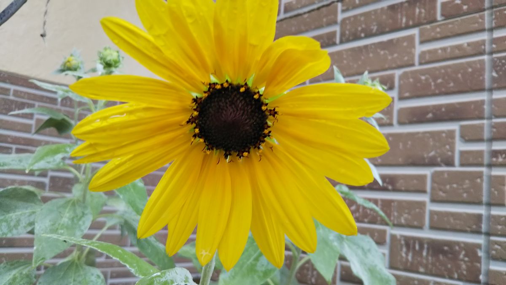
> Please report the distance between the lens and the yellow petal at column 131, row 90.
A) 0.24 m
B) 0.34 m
A) 0.24 m
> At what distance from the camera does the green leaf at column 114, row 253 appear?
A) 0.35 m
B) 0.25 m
B) 0.25 m
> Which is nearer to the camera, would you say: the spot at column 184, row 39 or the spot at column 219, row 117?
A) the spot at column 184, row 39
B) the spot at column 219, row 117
A) the spot at column 184, row 39
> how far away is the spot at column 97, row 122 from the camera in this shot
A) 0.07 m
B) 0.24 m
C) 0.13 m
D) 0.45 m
B) 0.24 m
